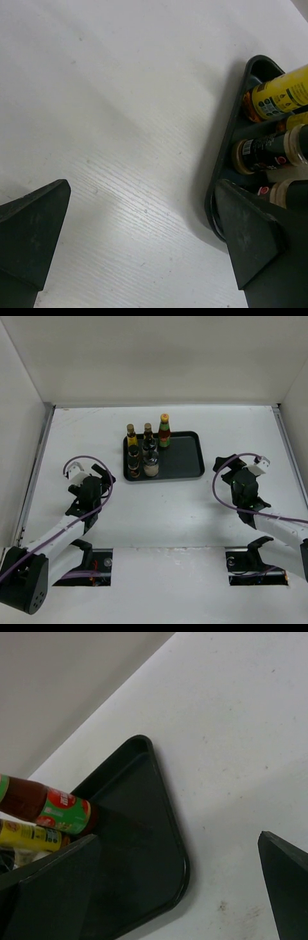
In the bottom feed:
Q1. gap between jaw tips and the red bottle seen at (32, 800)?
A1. ~26.5 centimeters

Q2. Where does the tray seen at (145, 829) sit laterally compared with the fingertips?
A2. Left by 4.7 centimeters

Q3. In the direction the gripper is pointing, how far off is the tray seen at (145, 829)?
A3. ~11.4 centimeters

